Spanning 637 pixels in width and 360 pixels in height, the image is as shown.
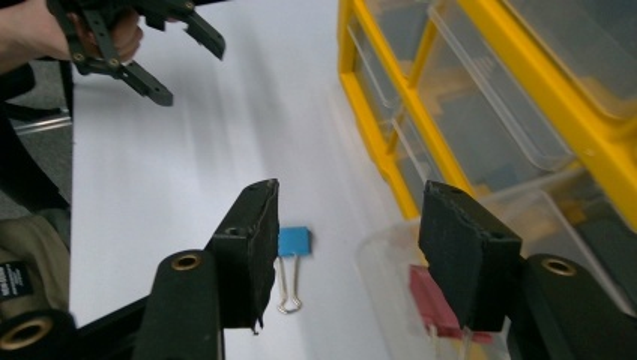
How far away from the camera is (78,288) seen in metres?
0.30

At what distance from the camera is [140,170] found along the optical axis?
0.36 metres

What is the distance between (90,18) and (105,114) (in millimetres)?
169

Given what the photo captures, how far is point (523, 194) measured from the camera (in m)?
0.13

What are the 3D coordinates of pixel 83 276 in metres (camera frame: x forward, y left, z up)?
(0.301, 0.219, -0.090)

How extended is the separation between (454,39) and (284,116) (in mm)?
248

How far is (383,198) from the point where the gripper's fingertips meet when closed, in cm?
23.8

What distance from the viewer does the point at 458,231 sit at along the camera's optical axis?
0.08 meters

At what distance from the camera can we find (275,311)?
0.29 m

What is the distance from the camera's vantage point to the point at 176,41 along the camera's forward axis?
0.46 meters

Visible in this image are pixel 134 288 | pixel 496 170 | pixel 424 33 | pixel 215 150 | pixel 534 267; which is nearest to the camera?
pixel 534 267

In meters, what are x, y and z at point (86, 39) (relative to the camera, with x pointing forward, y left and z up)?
(0.255, 0.182, 0.110)

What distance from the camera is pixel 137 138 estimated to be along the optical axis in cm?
37.7

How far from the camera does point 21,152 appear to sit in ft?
1.52

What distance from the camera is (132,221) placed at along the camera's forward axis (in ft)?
1.08

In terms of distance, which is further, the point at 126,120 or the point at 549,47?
the point at 126,120

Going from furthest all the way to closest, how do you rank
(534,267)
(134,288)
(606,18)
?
(134,288), (606,18), (534,267)

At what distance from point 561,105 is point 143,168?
1.211 ft

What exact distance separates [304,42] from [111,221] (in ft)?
1.07

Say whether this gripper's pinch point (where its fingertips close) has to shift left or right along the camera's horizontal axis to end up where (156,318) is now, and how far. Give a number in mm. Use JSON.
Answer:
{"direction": "left", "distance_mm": 35}

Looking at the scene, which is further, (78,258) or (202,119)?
(202,119)

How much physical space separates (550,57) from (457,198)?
9.7cm

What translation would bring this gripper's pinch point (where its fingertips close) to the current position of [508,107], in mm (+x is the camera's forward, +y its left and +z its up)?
(40, -80, 41)

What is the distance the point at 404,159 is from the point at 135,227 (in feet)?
0.90

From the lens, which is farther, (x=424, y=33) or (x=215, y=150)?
(x=215, y=150)

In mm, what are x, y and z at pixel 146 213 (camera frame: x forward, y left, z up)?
(333, 176, -35)

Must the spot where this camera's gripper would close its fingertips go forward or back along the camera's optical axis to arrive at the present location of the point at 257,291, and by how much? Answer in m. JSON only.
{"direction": "back", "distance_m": 0.038}
